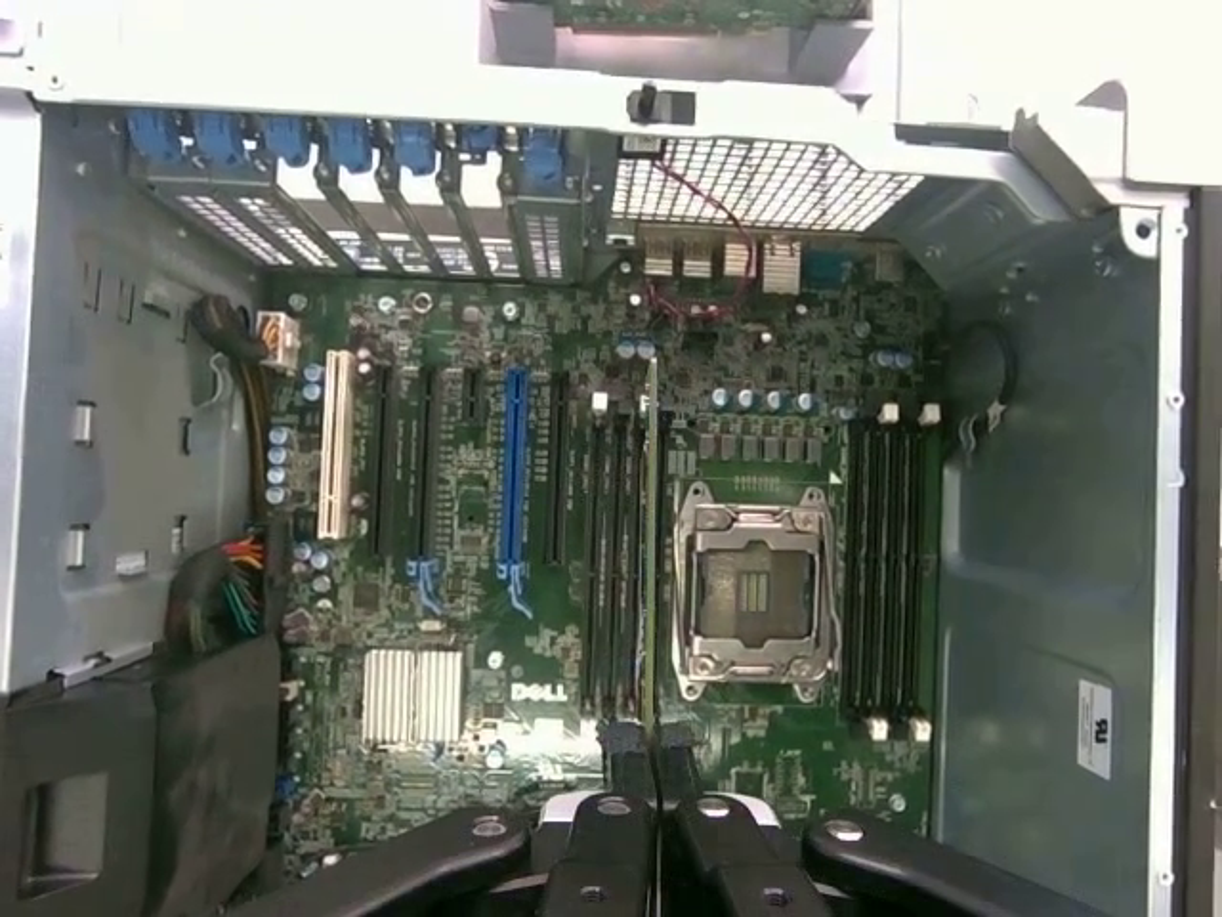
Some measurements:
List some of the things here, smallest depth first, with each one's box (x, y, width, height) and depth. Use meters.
white expansion slot: [317, 350, 40, 191]; 0.339 m
blue expansion slot: [496, 367, 37, 250]; 0.343 m
black memory slot: [369, 367, 30, 191]; 0.349 m
black memory slot: [409, 369, 34, 189]; 0.353 m
black memory slot: [544, 373, 27, 192]; 0.355 m
green motherboard: [267, 243, 674, 628]; 0.356 m
black memory slot: [600, 415, 30, 301]; 0.356 m
black memory slot: [645, 411, 35, 300]; 0.357 m
black memory slot: [580, 418, 27, 296]; 0.357 m
black memory slot: [615, 422, 32, 294]; 0.357 m
silver CPU socket: [672, 481, 166, 222]; 0.358 m
black memory slot: [840, 422, 27, 292]; 0.361 m
black memory slot: [861, 426, 25, 287]; 0.361 m
black memory slot: [878, 426, 33, 288]; 0.362 m
black memory slot: [901, 430, 38, 283]; 0.363 m

